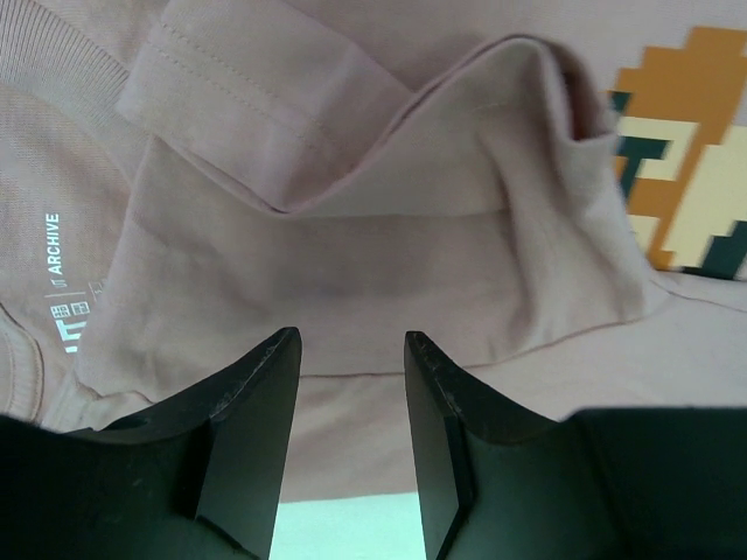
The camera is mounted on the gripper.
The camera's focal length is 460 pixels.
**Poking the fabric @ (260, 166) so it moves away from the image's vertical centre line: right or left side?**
Right

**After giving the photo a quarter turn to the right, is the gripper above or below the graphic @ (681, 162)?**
Above

